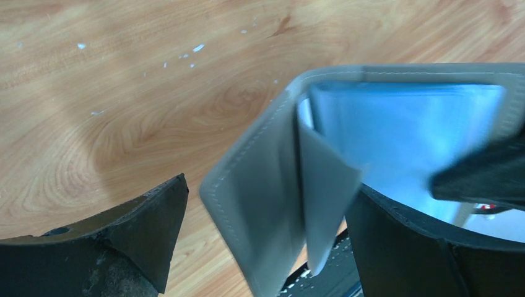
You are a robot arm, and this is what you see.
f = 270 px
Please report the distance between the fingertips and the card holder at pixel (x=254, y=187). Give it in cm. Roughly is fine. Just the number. 5
